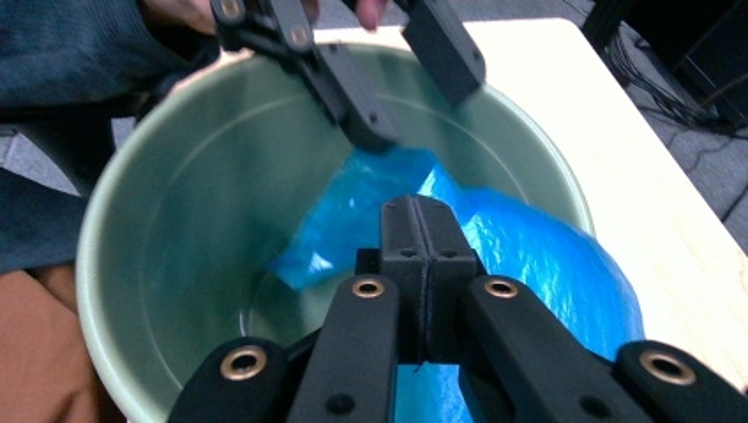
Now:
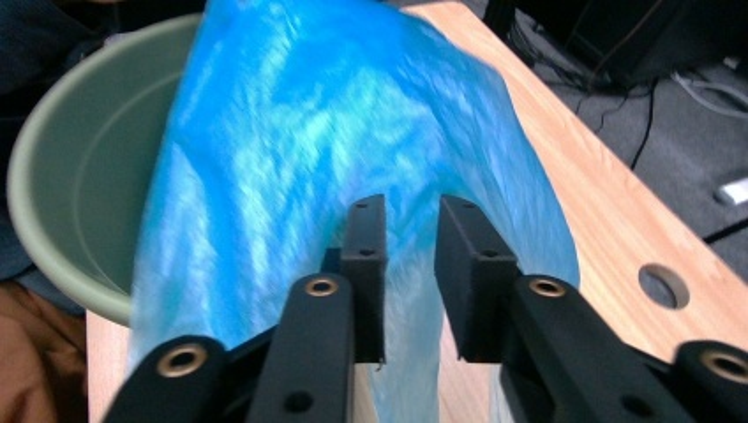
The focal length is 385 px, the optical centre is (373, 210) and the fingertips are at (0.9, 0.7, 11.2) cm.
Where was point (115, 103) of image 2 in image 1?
[205, 131]
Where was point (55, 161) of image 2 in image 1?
[132, 205]
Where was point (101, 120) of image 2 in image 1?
[187, 152]
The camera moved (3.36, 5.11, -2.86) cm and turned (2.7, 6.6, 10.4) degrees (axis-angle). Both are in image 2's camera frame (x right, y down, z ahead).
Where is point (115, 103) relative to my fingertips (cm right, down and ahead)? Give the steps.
In image 1: (205, 131)
Lens distortion: small
Without the rotation = (205, 131) rotated by (-2.7, -6.6, -10.4) degrees = (140, 183)
Shift in y = 183 - 103 = 80 px
Pixels from centre = 183 - 210 = -27 px
Depth = (focal length * move down - pixels from centre * move ahead) / shift = (385 * 5.11 - (-27) * (-2.86)) / 80 = (1967.35 - 77.22) / 80 = 1890.13 / 80 = 23.6 cm
Right of the camera ~ -16.0 cm
Down from the camera ~ -6.7 cm
From the fingertips = (right, down, depth) - fingertips = (-16.0, -6.7, 23.6) - (0.9, 0.7, 11.2) = (-16.9, -7.4, 12.4) cm
Between the fingers? no
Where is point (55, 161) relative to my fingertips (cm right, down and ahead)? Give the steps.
In image 1: (132, 205)
Lens distortion: small
Without the rotation = (132, 205) rotated by (-2.7, -6.6, -10.4) degrees = (70, 275)
Shift in y = 275 - 161 = 114 px
Pixels from centre = 275 - 210 = 65 px
Depth = (focal length * move down - pixels from centre * move ahead) / shift = (385 * 5.11 - 65 * (-2.86)) / 114 = (1967.35 - (-185.9)) / 114 = 2153.25 / 114 = 18.9 cm
Right of the camera ~ -15.8 cm
Down from the camera ~ -2.5 cm
From the fingertips = (right, down, depth) - fingertips = (-15.8, -2.5, 18.9) - (0.9, 0.7, 11.2) = (-16.7, -3.2, 7.7) cm
Between the fingers? no
